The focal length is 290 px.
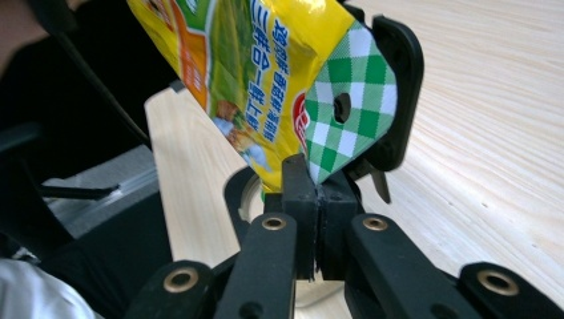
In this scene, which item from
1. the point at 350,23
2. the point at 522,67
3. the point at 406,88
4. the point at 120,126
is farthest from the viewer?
the point at 120,126

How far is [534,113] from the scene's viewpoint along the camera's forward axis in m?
0.263

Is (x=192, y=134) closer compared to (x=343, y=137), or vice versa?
(x=343, y=137)

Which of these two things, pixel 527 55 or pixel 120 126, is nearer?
pixel 527 55

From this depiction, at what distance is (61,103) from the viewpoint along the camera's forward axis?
102.8 cm

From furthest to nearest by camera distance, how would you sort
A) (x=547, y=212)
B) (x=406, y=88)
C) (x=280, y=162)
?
(x=547, y=212)
(x=280, y=162)
(x=406, y=88)

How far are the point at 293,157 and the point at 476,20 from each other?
0.430 m

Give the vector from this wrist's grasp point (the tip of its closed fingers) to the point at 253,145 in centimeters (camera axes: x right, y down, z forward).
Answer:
(-2.3, -1.3, 3.5)

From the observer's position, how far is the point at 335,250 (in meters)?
0.081

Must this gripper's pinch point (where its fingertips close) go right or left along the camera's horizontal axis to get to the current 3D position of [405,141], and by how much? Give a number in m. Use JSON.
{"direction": "right", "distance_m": 0.047}

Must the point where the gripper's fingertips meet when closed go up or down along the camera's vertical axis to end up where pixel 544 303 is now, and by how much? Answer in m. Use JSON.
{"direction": "down", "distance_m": 0.019}

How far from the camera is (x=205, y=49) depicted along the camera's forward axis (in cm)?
14.0

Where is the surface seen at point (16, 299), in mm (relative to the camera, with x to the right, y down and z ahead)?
(-279, 148, 304)

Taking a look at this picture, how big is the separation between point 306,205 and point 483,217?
197mm

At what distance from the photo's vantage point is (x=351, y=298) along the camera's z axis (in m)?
0.076

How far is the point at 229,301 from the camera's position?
4.9 centimetres

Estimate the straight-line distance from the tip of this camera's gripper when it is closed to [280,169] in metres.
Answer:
0.029

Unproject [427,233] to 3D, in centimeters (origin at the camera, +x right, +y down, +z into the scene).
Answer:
(11.0, 5.6, 21.6)

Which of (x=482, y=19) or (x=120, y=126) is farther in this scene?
(x=120, y=126)

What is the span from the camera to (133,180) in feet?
4.430

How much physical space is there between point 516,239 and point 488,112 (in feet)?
0.449

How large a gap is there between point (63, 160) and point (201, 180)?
3.766 feet

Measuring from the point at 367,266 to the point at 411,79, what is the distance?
7.9 centimetres

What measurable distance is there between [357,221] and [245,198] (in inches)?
4.66

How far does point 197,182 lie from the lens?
0.327 meters

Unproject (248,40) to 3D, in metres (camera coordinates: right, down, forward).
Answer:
(-0.014, -0.048, 0.117)

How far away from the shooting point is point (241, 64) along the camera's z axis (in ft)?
0.422
